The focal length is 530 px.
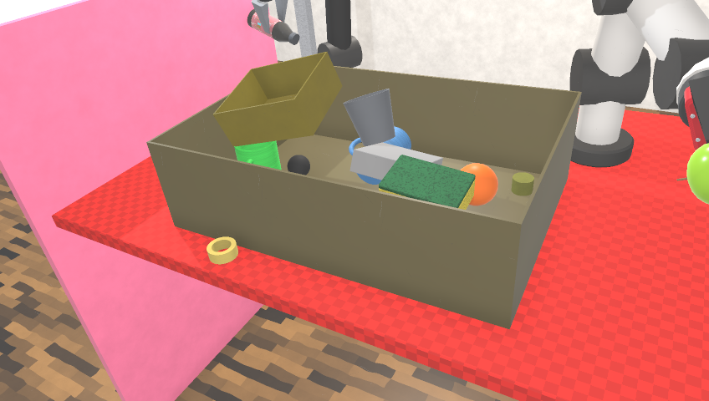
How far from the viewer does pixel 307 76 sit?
97.6cm

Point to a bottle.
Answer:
(275,28)

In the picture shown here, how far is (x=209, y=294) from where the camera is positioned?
1.57 meters

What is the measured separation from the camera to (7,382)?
5.394 feet

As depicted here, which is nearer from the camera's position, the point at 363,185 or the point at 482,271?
the point at 482,271

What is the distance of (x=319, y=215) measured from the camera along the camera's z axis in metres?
0.75

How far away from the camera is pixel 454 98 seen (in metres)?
0.99

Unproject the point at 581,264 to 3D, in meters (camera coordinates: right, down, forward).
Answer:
(0.335, 0.094, 0.777)

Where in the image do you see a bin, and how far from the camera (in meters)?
(277, 88), 1.019 meters

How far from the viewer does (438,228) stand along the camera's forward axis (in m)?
0.65

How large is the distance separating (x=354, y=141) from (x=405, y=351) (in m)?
0.48

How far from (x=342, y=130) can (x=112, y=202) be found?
492 mm

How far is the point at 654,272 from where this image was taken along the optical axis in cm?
75.0

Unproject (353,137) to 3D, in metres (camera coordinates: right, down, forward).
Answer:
(-0.003, -0.138, 1.156)

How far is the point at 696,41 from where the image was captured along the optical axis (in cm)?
72.6

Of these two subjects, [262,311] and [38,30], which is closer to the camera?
[38,30]

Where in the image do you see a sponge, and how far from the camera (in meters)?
[429,182], 0.695 meters

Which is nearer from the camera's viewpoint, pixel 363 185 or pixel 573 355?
pixel 573 355

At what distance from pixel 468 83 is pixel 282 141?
438 millimetres

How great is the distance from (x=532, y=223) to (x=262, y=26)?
993 mm
